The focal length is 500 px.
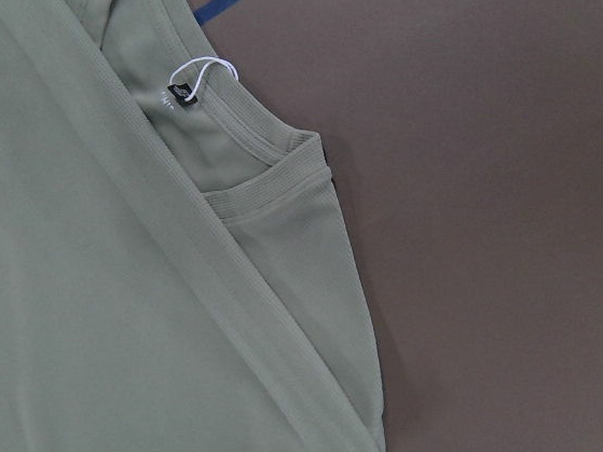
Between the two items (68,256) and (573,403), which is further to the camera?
(68,256)

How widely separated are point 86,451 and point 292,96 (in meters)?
0.282

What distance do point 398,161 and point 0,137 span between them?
27.7cm

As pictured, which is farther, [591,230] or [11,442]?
[11,442]

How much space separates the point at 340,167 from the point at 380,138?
0.028 metres

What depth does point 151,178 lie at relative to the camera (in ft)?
1.047

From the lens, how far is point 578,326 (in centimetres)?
26.4

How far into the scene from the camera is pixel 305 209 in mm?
292

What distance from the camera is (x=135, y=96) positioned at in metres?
0.317

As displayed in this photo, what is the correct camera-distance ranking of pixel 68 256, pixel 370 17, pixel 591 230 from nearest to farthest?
pixel 591 230, pixel 370 17, pixel 68 256

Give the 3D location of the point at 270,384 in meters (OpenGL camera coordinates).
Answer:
(-0.019, -0.098, -0.307)

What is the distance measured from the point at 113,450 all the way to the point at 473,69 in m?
0.333

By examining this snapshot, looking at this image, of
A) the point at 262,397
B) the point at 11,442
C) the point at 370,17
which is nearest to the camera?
the point at 370,17

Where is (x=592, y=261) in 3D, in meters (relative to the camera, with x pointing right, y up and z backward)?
(0.150, -0.018, -0.261)

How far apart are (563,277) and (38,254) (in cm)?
33.5

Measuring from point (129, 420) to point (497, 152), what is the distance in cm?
28.9

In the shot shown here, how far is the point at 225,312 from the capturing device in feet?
1.021

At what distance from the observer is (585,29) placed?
255mm

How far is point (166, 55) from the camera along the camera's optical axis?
0.312m

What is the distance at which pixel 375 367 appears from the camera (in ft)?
0.954

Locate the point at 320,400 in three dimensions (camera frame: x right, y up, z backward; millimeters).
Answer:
(12, -105, -300)

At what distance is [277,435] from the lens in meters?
0.308
